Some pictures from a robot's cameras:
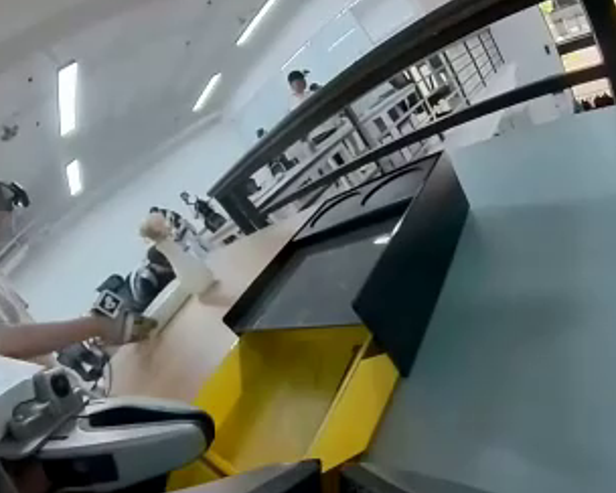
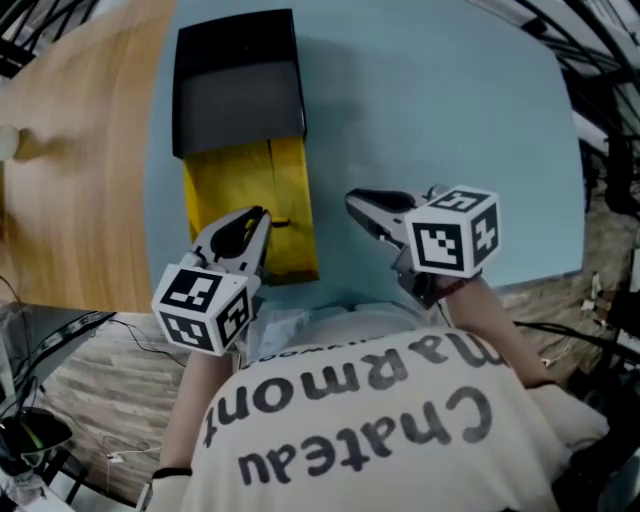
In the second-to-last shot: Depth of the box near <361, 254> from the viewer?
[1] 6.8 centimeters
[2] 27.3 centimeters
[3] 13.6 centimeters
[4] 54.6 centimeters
2
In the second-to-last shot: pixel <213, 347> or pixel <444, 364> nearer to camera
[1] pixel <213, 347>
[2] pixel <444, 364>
2
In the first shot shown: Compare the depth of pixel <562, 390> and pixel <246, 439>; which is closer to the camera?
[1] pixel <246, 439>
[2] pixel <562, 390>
2
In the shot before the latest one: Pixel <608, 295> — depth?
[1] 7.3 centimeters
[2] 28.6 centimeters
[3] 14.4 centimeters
3
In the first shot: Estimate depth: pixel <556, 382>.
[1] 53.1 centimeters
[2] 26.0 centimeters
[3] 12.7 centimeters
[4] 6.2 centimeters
3
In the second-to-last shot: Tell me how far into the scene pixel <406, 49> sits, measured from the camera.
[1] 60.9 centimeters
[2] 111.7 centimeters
1
